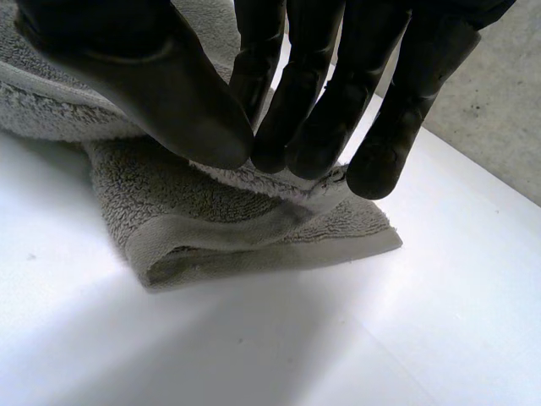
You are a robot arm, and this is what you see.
i need the depth for the spot at column 519, row 79
[centimetres] Reply in plain English.
Answer: Somewhere near 53.9 cm.
Say the depth of the spot at column 525, row 172. [centimetres] Reply in plain English.
Answer: Estimated at 56.1 cm.
Estimate the real-world distance between the spot at column 441, row 95 and the spot at column 472, row 82. [centimetres] Reply in plain English.
Answer: That's roughly 5.1 cm.
